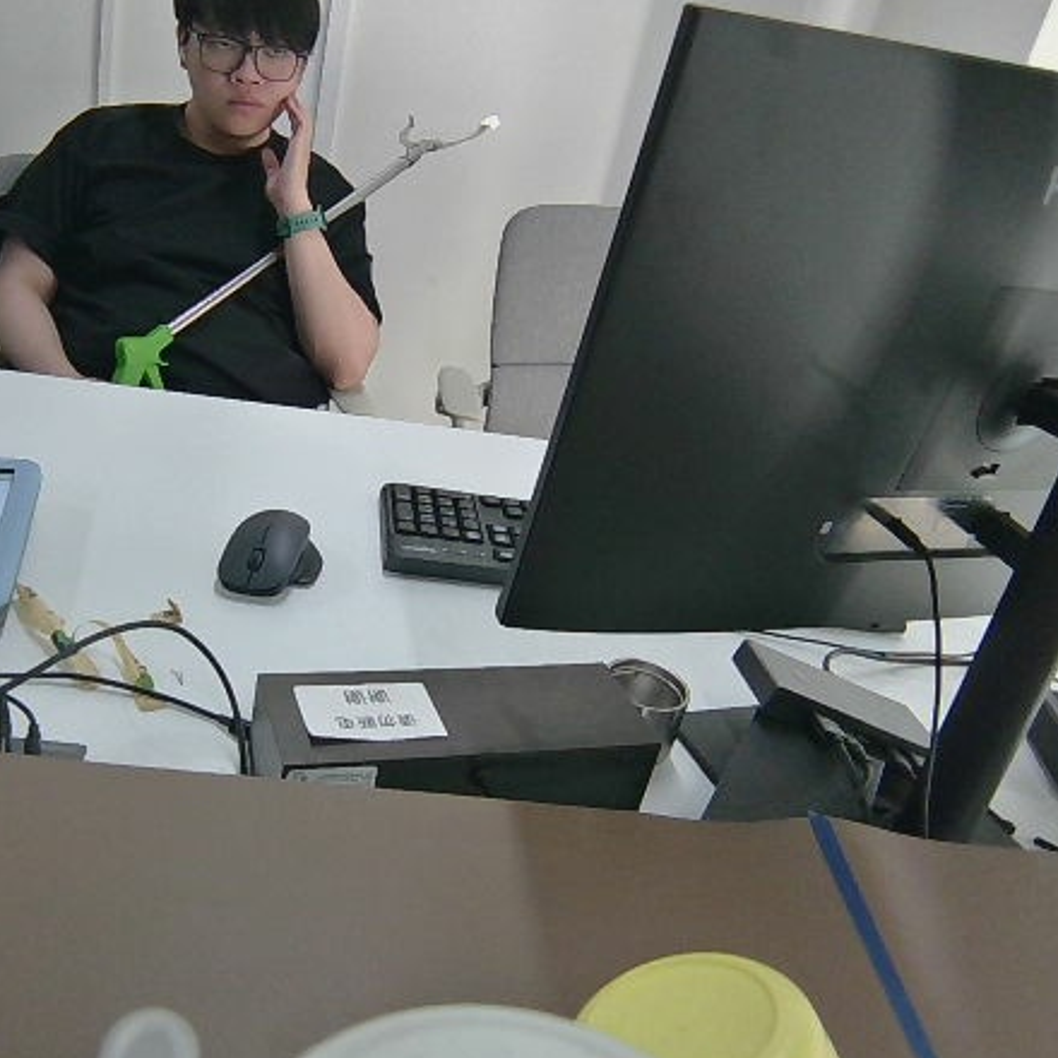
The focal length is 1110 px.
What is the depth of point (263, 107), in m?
1.450
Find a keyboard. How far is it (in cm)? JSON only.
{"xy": [443, 532], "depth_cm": 93.6}
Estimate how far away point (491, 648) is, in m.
0.827
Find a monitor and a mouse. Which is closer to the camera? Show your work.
Monitor: pixel (876, 236), depth: about 51.7 cm
Mouse: pixel (272, 554), depth: about 84.1 cm
Comparison: 51.7 < 84.1
Answer: monitor
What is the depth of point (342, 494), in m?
1.008
